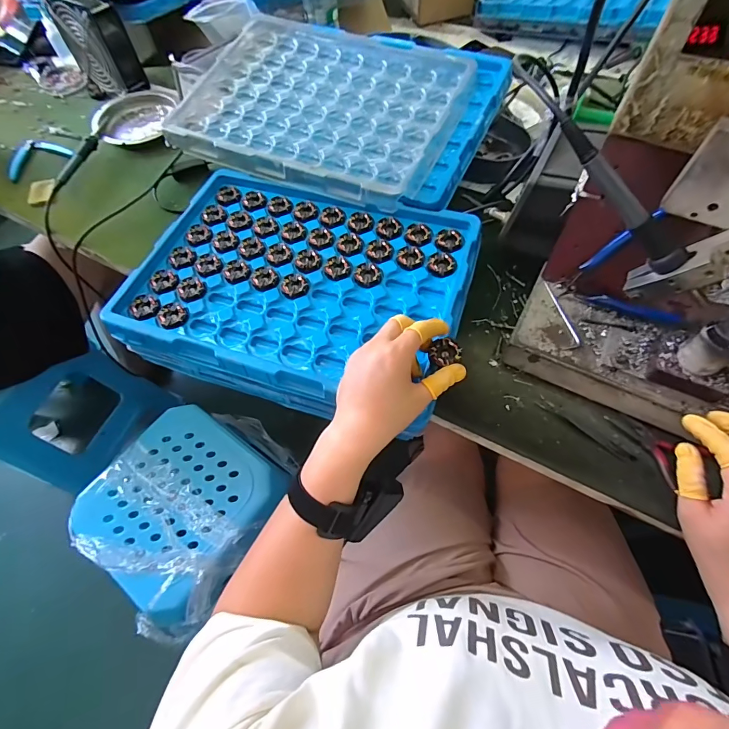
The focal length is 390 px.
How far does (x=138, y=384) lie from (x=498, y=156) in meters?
1.107

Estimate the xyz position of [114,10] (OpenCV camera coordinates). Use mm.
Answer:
(-451, -637, 702)

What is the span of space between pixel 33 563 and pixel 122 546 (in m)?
1.066

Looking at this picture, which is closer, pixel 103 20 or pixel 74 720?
pixel 103 20

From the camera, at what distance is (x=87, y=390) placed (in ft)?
4.563

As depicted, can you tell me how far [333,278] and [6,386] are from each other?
0.898 m

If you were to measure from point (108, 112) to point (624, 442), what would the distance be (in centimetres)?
97.3

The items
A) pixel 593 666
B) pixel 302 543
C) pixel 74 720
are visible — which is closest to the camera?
pixel 593 666

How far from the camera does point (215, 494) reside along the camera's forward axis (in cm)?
69.3

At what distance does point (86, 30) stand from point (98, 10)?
0.149ft

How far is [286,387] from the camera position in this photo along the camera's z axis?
39.9 cm

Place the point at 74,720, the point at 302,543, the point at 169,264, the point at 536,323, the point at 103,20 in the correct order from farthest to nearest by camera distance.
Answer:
the point at 74,720, the point at 103,20, the point at 169,264, the point at 536,323, the point at 302,543

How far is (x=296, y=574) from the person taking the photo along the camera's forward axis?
0.348 m

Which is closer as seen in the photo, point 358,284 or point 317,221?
point 358,284

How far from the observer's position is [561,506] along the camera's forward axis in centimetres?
54.2

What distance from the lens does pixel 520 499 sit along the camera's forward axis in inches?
22.63

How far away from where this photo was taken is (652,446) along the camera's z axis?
0.393m

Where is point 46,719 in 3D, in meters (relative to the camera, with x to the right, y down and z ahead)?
(-0.838, 0.934, 1.026)

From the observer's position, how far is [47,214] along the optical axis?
1.996 ft

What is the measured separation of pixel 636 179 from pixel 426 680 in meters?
0.427

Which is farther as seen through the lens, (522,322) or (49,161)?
(49,161)

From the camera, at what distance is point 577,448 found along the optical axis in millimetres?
401

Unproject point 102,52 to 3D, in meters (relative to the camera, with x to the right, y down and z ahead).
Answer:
(-0.489, -0.582, 0.728)
